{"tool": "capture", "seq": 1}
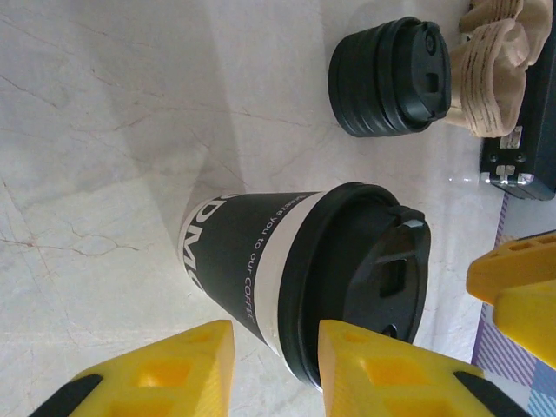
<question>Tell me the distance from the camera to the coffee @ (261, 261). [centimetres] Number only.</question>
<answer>13.2</answer>
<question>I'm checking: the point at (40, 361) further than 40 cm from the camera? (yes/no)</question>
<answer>No</answer>
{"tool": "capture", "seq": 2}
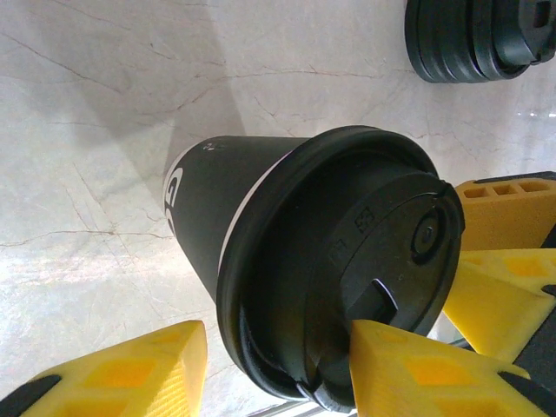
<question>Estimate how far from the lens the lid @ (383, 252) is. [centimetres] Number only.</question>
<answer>8.8</answer>
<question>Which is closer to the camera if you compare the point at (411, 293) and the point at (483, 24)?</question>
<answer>point at (411, 293)</answer>
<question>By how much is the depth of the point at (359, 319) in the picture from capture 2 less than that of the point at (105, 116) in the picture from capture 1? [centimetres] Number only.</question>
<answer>8.6</answer>
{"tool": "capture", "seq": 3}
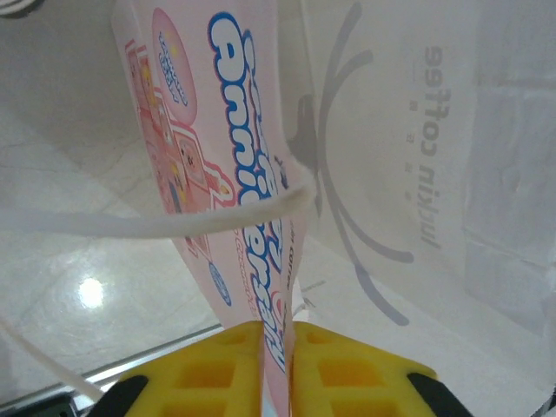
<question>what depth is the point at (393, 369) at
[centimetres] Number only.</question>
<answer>6.4</answer>
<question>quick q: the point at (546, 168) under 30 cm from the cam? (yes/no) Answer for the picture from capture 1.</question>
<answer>No</answer>
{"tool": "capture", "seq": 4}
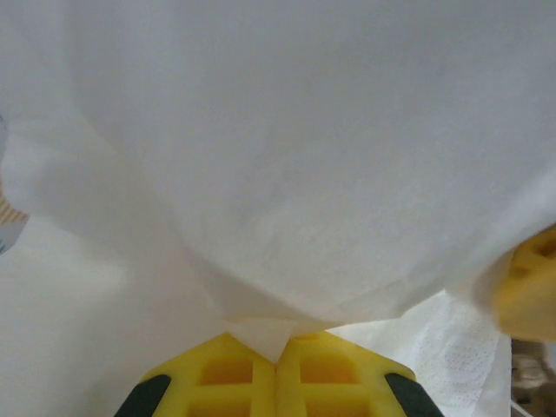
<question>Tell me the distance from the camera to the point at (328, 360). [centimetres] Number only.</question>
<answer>7.0</answer>
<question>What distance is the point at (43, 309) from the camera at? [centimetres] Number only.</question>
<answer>9.6</answer>
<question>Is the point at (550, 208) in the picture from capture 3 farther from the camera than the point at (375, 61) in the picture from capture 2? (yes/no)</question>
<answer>No</answer>
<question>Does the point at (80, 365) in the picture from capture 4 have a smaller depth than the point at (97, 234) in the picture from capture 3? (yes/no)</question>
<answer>Yes</answer>
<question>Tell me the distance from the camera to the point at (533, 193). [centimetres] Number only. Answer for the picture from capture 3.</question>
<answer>13.7</answer>
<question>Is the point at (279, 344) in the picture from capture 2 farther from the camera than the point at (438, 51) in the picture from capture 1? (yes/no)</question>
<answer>No</answer>
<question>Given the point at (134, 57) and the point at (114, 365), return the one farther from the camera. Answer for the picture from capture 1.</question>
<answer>point at (134, 57)</answer>
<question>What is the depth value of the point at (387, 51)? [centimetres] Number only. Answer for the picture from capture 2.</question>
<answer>23.6</answer>
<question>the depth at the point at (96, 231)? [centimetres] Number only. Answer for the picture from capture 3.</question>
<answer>32.1</answer>
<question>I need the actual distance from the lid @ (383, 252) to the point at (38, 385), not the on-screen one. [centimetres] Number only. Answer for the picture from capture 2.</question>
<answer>7.8</answer>
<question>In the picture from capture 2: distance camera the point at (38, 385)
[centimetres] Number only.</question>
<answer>6.0</answer>
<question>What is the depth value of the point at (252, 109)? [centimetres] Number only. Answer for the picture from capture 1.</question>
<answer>23.6</answer>
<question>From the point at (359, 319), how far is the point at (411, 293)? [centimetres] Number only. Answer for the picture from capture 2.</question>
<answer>2.4</answer>
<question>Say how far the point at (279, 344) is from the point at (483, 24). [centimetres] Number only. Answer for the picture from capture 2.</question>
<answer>22.0</answer>
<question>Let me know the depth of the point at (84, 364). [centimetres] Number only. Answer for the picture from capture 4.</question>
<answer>9.5</answer>
